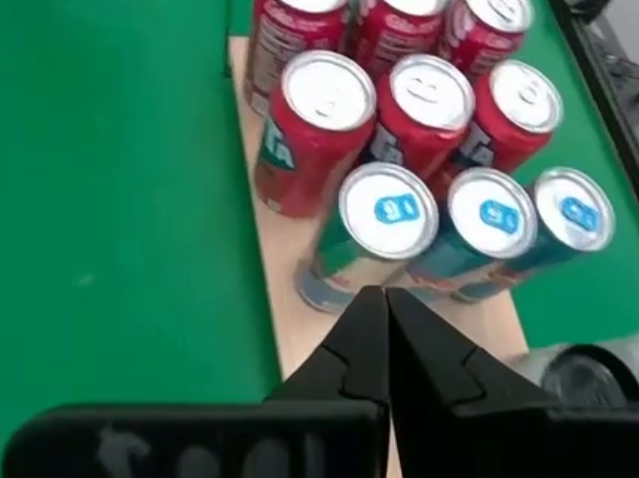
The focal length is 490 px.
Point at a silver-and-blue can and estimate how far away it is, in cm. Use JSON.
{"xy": [572, 202], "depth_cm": 27.5}
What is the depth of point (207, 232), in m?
0.401
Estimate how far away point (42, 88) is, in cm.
41.1
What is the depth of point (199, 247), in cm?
39.5
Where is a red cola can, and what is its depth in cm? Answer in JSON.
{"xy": [321, 120], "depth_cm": 26.8}
